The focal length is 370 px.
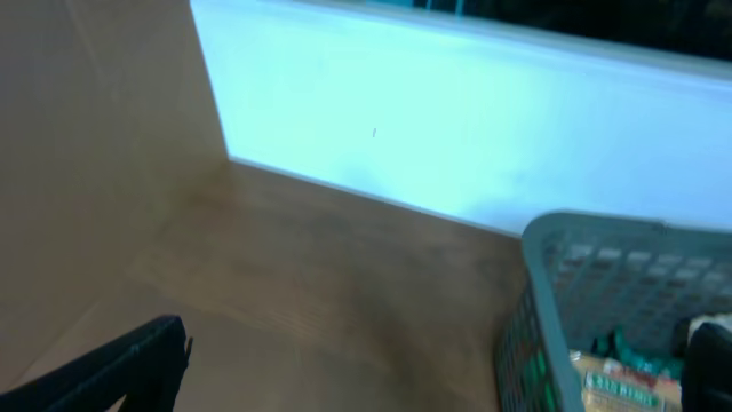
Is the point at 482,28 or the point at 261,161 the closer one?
the point at 482,28

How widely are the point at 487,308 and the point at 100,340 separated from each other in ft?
2.081

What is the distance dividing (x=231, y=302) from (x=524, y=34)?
0.635 meters

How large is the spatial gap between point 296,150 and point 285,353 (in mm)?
430

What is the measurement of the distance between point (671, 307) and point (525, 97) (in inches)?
14.07

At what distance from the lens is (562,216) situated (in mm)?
425

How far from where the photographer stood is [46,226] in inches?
20.58

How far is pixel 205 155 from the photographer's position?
815mm

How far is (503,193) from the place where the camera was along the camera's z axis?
0.715 metres

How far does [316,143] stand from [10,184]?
48.4 cm

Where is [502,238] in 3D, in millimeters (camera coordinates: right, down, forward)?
(276, 66, 764)

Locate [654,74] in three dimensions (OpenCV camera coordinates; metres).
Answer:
(0.396, -0.182, 0.509)

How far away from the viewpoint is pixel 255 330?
0.600 m

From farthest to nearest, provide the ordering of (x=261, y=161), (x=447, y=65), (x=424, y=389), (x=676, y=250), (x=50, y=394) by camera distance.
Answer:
(x=261, y=161) > (x=447, y=65) > (x=424, y=389) > (x=676, y=250) > (x=50, y=394)

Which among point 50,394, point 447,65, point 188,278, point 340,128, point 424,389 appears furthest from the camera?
point 340,128

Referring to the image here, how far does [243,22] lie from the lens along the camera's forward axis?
664 millimetres

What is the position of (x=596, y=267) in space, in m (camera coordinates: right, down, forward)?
(0.285, 0.076, 0.460)

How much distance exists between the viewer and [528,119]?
60.4cm

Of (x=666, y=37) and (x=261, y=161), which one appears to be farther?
(x=261, y=161)

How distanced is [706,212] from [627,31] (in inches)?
12.76

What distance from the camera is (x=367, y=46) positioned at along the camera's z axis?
2.019 feet

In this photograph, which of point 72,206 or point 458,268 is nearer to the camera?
point 72,206

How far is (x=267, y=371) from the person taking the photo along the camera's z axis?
21.85 inches
